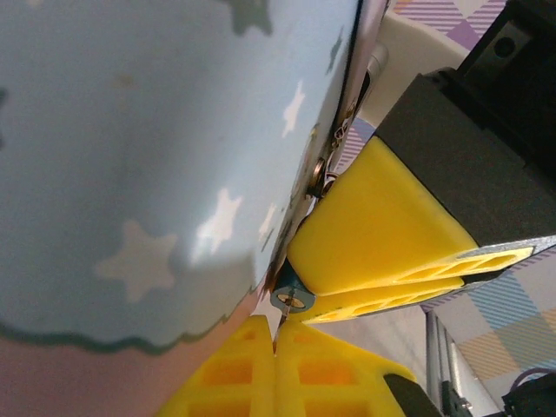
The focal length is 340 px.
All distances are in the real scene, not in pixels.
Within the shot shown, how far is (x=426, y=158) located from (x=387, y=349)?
389 mm

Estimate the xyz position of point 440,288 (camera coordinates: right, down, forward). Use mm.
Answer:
(56, 27, 114)

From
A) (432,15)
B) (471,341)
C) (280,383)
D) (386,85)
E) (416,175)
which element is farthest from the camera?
(471,341)

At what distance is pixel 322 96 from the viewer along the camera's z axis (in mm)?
68

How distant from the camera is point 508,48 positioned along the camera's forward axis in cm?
10.4

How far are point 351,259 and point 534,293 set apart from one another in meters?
0.733

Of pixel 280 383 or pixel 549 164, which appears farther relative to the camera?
pixel 549 164

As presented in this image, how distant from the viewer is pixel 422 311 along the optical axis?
637 mm

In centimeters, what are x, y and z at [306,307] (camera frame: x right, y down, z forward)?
(0.9, 2.8, 9.7)

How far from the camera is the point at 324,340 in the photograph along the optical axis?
7.7 cm

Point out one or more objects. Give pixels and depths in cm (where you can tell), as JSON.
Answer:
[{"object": "star-printed tin", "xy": [130, 130]}, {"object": "padlock", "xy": [291, 300], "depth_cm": 9.5}, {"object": "thin key", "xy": [284, 318]}]

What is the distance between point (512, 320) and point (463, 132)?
72.8 centimetres

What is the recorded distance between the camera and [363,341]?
374mm

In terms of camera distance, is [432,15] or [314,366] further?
[432,15]

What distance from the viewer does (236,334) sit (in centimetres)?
8.1

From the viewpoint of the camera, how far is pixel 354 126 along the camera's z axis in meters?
0.704

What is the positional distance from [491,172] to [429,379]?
0.479 metres

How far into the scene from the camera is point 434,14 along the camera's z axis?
62.1cm
